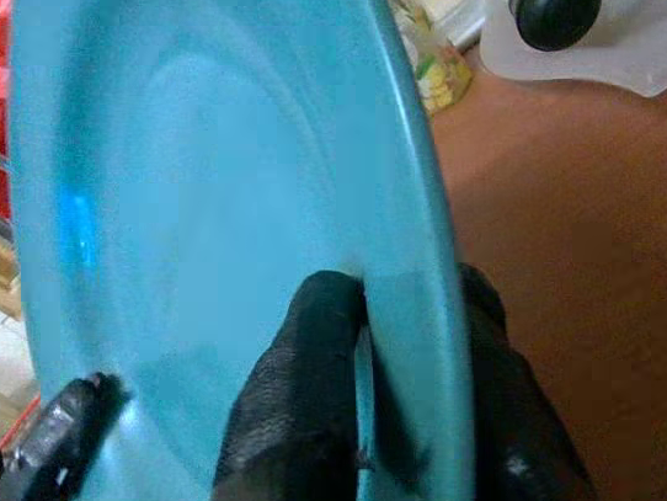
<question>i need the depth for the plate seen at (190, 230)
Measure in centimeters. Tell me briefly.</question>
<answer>It's roughly 15.9 cm from the lens.</answer>
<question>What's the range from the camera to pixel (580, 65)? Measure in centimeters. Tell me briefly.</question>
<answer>The camera is 27.4 cm from pixel (580, 65).</answer>
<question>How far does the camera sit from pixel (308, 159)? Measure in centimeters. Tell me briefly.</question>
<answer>Roughly 10.5 cm.</answer>
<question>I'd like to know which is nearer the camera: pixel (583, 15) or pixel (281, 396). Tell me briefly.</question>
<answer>Pixel (281, 396) is closer to the camera.</answer>
